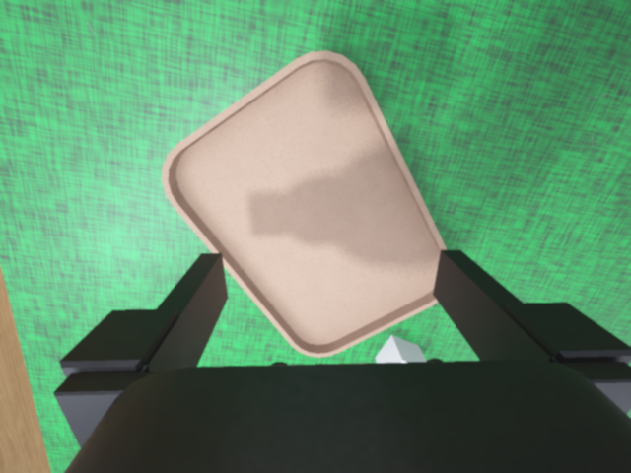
Is the tray at <311, 206> nearer than 0.1 metres to the camera or not? True or false?
=> false
Which is the far one, the point at <125, 255> or the point at <474, 108>?
=> the point at <125, 255>
Of the point at <402, 312> and the point at <195, 206>, which is a longer way from the camera?
=> the point at <402, 312>
What's nearer the camera in this picture, the point at <245, 335> or the point at <374, 201>?
=> the point at <374, 201>
What is the distance between the camera and the point at <478, 199>?
=> approximately 0.21 metres
Length of the straight line joining the tray at <311, 206> and the point at <195, 206>?
=> approximately 0.08 metres
Estimate the real-world distance between the point at <478, 199> and the point at <245, 335>.
=> approximately 0.22 metres
